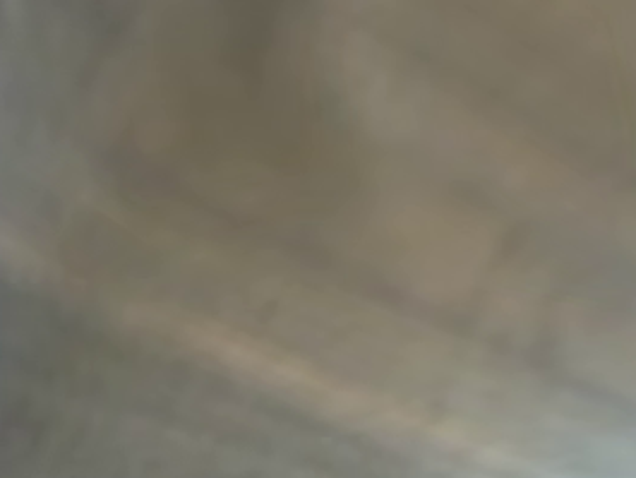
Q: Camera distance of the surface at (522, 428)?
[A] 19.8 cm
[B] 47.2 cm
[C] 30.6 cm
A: [C] 30.6 cm
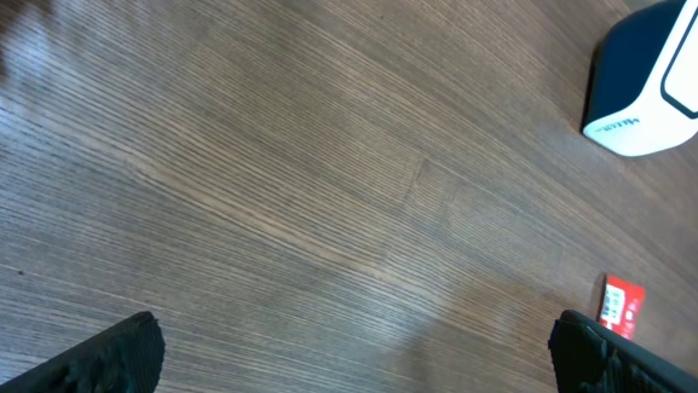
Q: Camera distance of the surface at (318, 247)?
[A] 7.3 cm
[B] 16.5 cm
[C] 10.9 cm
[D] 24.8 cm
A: [D] 24.8 cm
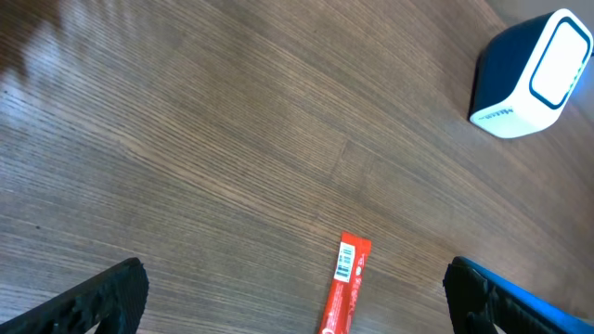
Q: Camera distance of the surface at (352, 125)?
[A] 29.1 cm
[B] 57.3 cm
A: [A] 29.1 cm
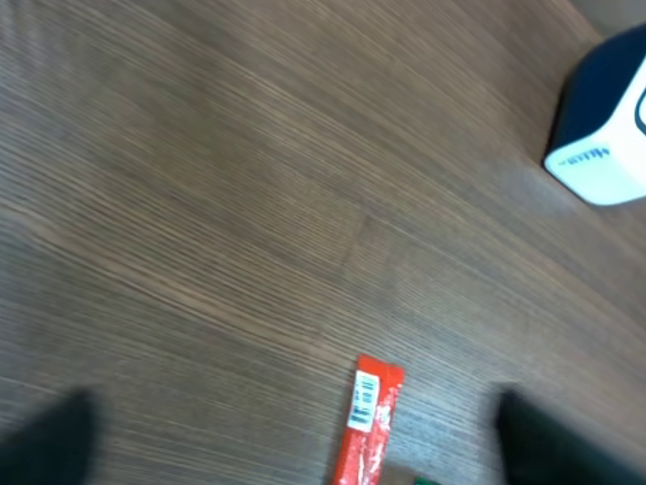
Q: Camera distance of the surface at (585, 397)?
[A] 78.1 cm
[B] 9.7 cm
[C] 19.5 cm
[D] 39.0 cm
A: [D] 39.0 cm
